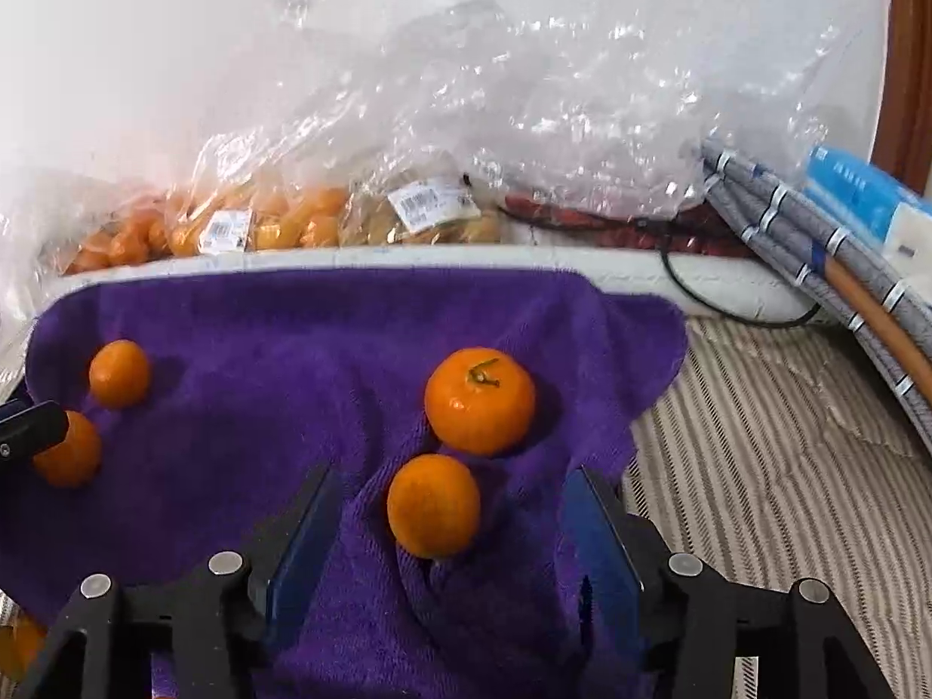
How much jaw opening does the smaller orange require?
=> 0.031 m.
Of the two, the stem and the smaller orange, which one is farther back?
=> The stem.
How far would I have to move to get from the stem located at (480, 377) to the striped bed cover located at (786, 505) in a straight line?
=> 0.146 m.
